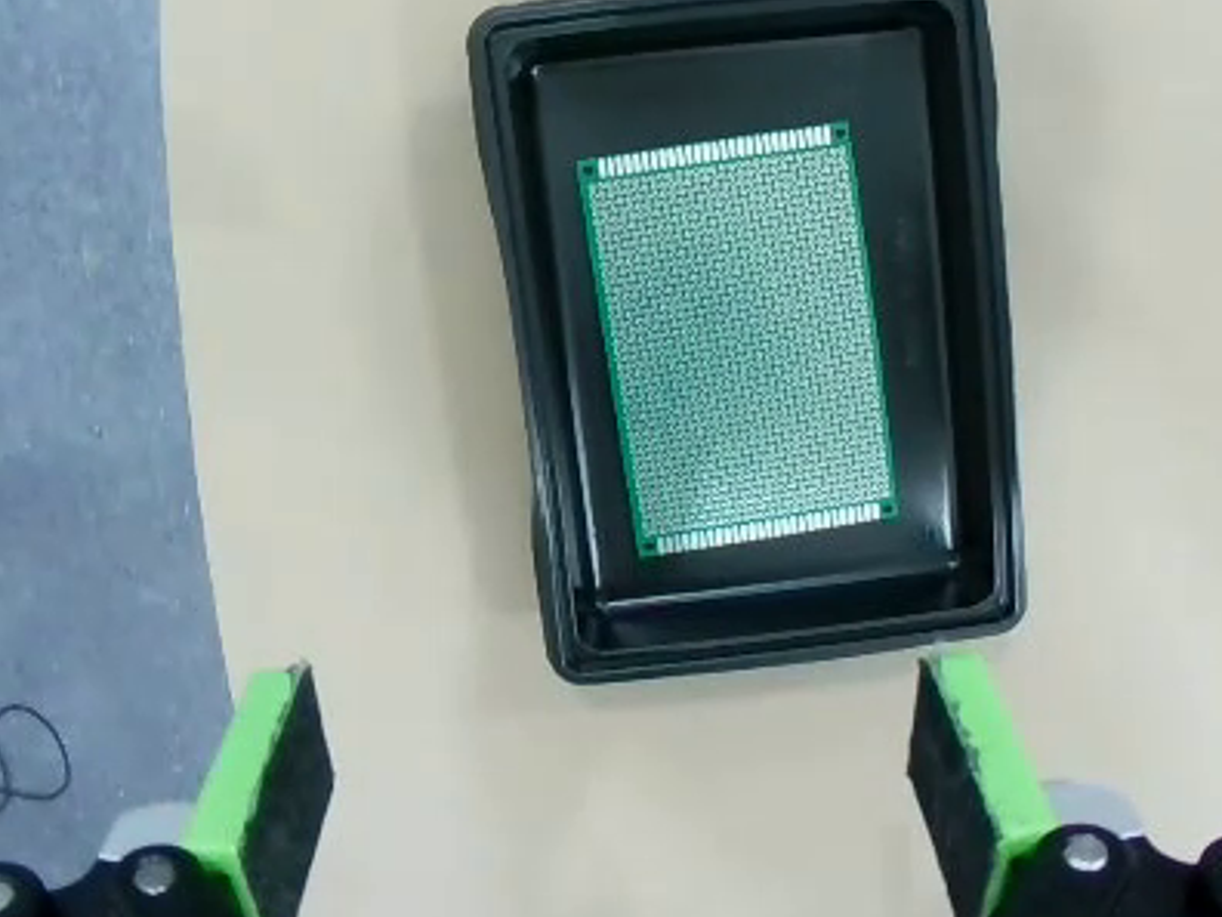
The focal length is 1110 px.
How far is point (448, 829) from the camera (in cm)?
34.9
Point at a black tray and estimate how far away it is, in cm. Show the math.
Position in the image: (868, 47)
Opposite edges: (518, 344), (1003, 293)
Apparent size = √((1003 − 518)² + (344 − 293)²) = 488 px
True size ≈ 13.3 cm
Distance = focal length × true size / apparent size = 1110 × 13.3 / 488 = 30.3 cm
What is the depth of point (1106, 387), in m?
0.326
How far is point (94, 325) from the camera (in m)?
1.201
